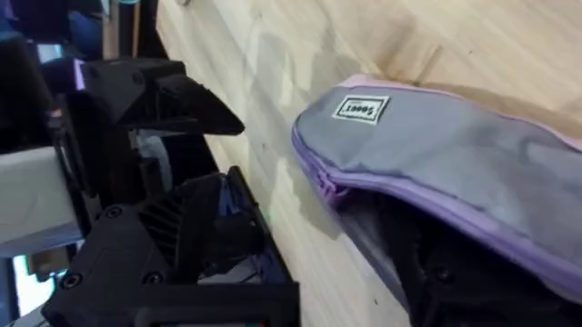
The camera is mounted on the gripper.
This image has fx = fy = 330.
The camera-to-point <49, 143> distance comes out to 10 inches.
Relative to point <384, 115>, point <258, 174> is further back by 11 inches.
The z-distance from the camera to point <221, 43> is 19 inches.
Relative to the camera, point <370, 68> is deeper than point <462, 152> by 5 inches.
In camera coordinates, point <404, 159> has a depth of 6 inches.
